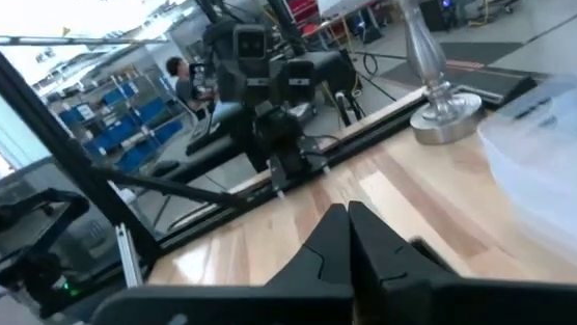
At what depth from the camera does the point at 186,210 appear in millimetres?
774

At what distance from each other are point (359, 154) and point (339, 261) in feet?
2.107

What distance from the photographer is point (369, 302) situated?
71 mm

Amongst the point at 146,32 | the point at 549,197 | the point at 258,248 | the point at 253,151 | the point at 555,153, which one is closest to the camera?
the point at 549,197

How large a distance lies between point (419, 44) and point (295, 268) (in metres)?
0.582

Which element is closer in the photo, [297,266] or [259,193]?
[297,266]

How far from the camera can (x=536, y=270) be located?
0.978 ft

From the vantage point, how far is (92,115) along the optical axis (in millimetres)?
4197

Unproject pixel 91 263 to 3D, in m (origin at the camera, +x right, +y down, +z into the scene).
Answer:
(-0.458, 0.235, 0.799)

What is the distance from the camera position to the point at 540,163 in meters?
0.360

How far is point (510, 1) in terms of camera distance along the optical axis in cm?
416.9

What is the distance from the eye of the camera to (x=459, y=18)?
445.2 centimetres

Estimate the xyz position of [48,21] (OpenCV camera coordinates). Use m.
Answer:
(-2.649, -1.559, 3.791)

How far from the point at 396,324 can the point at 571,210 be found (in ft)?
0.915

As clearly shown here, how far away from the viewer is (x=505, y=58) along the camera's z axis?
2968 mm

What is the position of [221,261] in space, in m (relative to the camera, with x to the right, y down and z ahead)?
(-0.118, 0.174, 0.599)

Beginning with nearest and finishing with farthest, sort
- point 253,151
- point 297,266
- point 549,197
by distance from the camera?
point 297,266 → point 549,197 → point 253,151

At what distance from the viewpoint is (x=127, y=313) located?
3.5 cm

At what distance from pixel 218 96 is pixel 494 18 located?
495.4cm

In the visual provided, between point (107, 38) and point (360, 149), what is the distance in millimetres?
4311

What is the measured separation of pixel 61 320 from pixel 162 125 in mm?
4043

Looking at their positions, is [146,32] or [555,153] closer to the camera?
[555,153]

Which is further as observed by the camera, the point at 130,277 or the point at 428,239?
the point at 130,277
